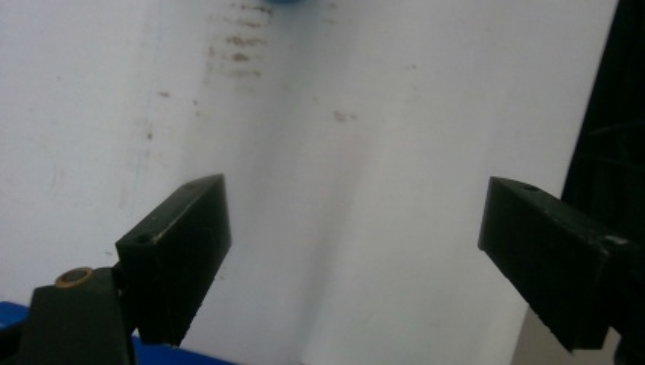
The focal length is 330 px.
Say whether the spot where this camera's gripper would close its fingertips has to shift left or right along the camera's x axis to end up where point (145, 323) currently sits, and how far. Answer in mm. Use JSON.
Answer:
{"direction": "left", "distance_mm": 48}

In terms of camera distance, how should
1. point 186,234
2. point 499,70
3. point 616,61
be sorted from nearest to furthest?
1. point 186,234
2. point 499,70
3. point 616,61

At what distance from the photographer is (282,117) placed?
23.1 centimetres

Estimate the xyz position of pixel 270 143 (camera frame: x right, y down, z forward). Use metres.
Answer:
(-0.037, -0.027, 0.233)

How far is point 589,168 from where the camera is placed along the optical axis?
34.0 centimetres

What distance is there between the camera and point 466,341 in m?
0.239

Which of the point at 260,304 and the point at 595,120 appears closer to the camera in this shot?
the point at 260,304

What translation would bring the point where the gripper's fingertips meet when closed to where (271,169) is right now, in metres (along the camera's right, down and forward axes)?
(-0.046, -0.017, 0.120)

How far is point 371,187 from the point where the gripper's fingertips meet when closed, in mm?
122

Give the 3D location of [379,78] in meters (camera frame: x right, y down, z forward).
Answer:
(0.039, -0.072, 0.227)

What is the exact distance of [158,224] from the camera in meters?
0.073

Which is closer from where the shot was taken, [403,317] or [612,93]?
[403,317]

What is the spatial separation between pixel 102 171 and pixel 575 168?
44.0 cm

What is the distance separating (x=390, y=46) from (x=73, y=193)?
0.825 ft

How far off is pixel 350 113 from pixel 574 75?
0.506ft

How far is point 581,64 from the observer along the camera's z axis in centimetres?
22.2

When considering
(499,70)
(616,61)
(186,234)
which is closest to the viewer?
(186,234)

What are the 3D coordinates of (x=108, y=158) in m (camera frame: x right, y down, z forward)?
(-0.155, -0.017, 0.238)

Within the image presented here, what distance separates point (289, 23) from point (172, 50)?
0.084m

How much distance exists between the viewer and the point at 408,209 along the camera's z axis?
23.3 cm

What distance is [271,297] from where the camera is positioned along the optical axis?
241 mm

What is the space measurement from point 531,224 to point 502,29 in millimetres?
194

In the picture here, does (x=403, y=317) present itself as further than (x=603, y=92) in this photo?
No

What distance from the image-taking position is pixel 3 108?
0.238m

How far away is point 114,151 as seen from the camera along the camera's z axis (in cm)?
23.8

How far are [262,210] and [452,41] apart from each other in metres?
0.176

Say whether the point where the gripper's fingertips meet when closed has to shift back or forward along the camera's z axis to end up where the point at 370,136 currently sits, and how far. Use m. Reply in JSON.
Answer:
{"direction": "forward", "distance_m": 0.116}
